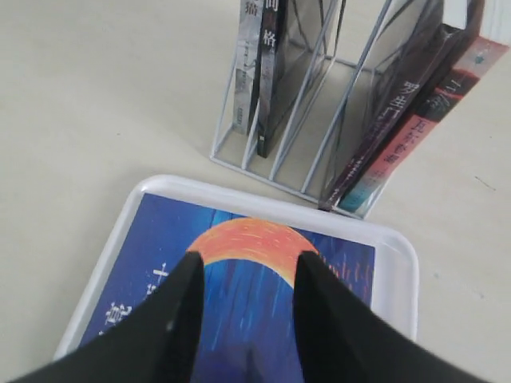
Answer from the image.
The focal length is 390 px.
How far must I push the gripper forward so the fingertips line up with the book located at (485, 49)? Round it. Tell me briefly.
10 centimeters from the fingertips.
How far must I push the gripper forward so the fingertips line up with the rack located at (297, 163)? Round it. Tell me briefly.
28 centimeters from the fingertips.
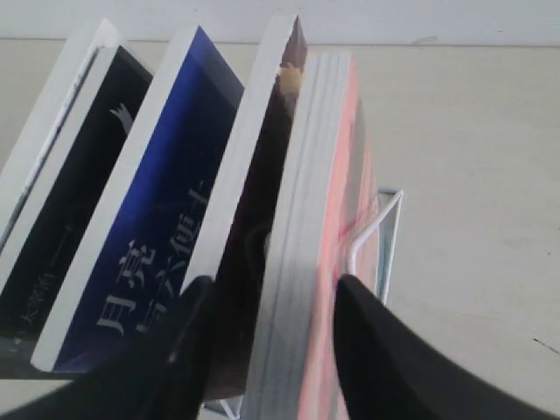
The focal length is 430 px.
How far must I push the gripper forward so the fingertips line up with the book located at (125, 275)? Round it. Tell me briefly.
4 centimeters from the fingertips.
